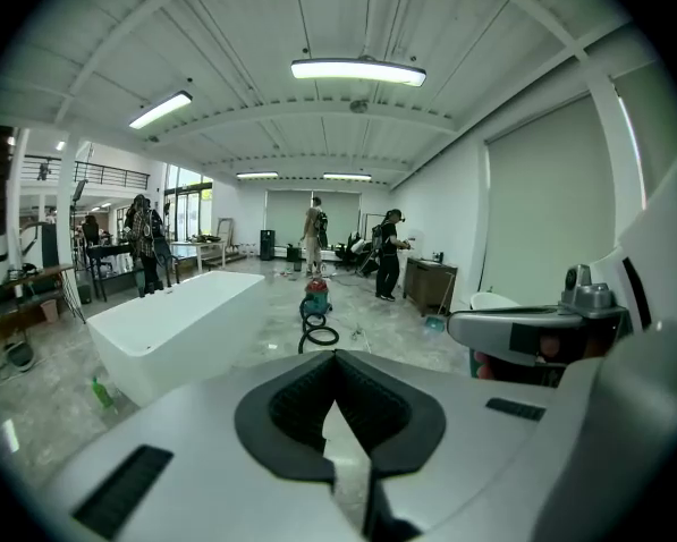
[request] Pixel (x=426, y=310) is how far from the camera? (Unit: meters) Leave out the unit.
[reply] 2.473
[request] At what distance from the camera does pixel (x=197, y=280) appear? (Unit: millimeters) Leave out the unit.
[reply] 1538
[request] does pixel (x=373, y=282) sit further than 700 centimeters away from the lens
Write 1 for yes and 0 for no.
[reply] 0
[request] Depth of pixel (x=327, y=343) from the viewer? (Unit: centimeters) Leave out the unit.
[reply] 171.8
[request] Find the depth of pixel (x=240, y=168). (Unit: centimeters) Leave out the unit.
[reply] 392.3
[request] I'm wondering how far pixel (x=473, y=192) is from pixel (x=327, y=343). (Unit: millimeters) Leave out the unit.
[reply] 2846
